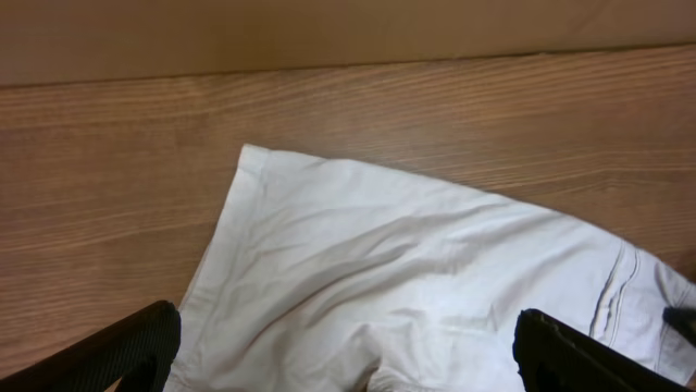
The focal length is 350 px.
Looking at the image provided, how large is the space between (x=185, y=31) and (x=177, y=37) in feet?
0.043

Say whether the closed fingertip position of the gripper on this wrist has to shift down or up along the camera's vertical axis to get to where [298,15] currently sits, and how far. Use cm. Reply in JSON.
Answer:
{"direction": "up", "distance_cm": 19.5}

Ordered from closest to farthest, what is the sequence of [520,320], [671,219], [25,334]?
1. [520,320]
2. [25,334]
3. [671,219]

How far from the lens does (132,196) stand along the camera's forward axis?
362mm

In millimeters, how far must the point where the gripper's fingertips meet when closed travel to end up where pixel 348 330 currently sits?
283

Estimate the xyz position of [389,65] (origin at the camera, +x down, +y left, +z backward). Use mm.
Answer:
(-155, -47, -416)

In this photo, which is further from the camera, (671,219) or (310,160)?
(671,219)

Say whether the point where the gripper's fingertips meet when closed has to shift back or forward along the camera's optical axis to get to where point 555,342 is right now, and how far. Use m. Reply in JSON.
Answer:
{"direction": "back", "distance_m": 0.017}

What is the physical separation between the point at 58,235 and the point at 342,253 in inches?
11.22

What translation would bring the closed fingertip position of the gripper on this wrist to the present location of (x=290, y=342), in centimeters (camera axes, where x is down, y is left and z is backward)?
(11.1, 5.8, -25.7)

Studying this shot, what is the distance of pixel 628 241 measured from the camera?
1.330 feet

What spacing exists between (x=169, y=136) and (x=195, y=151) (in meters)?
0.033

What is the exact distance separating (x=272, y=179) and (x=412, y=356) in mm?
235

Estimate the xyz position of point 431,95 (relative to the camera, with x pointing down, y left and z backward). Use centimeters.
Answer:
(-11.9, -9.6, -41.4)

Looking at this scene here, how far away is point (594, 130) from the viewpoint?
1.400 ft

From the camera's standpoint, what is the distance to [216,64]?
0.375 m

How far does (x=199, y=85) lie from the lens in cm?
39.0

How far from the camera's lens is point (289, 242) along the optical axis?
1.211 feet

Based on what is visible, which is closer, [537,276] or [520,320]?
[520,320]

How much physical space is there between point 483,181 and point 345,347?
236 millimetres

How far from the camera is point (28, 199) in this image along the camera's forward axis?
1.156ft

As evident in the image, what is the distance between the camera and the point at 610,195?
41.4 cm

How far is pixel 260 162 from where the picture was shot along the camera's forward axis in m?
0.381

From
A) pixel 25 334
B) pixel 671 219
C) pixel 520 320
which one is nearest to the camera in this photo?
pixel 520 320

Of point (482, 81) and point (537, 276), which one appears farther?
point (482, 81)

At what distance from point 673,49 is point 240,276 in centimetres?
60.8

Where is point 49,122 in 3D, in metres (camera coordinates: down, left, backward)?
(-0.078, 0.316, -0.368)
